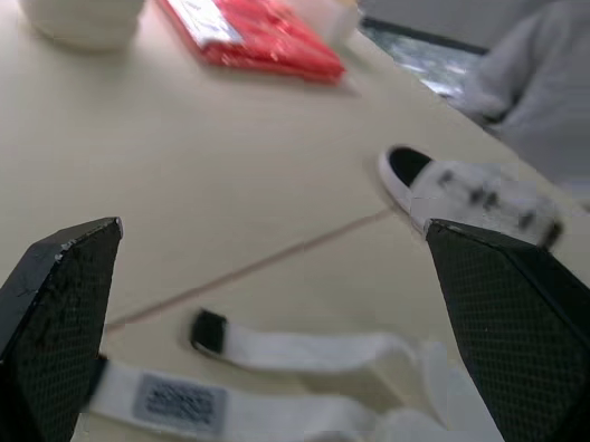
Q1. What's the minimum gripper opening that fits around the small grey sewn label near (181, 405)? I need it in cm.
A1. 2.0 centimeters or so.

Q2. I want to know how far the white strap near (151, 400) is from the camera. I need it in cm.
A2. Estimated at 18.9 centimeters.

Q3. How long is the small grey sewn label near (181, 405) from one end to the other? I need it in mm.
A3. Around 40 millimeters long.

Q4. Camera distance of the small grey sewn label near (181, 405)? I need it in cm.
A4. The small grey sewn label near (181, 405) sits about 19.2 centimeters away.

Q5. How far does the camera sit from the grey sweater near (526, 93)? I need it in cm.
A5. Around 89.6 centimeters.

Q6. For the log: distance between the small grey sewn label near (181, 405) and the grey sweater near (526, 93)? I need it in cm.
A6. Best guess: 99.1 centimeters.

